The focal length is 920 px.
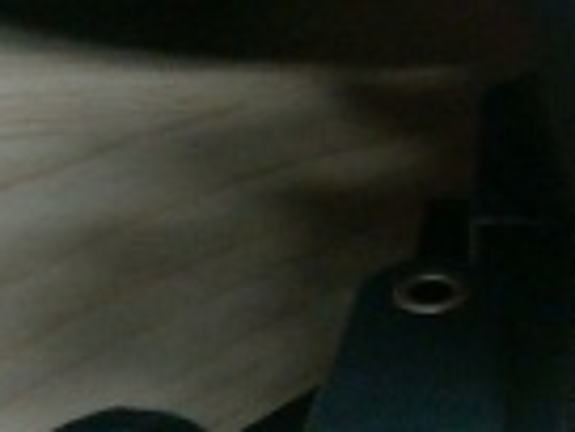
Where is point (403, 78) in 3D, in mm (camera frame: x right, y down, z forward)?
(23, -27, 179)

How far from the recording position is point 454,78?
0.598ft

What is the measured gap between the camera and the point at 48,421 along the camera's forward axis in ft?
0.462

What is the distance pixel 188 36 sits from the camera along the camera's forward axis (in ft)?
0.570

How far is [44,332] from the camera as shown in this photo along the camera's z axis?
146 mm

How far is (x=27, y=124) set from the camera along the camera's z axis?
0.160 meters

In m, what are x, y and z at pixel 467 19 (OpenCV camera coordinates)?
(0.038, -0.042, 0.191)

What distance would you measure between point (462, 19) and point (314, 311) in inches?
2.92

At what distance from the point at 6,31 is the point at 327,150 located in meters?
0.056

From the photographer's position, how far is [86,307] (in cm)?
14.9

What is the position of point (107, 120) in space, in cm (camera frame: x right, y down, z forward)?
(-2.8, -1.6, 16.3)

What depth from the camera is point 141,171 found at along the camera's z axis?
0.524 ft

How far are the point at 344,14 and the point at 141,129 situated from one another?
0.047 meters

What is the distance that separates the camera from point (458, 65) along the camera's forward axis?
184 millimetres

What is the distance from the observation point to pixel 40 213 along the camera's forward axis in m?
0.153
